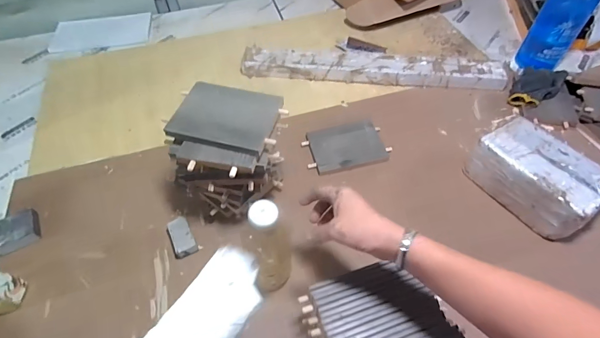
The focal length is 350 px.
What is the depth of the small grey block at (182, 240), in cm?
62.2
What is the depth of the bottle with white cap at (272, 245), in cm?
51.1
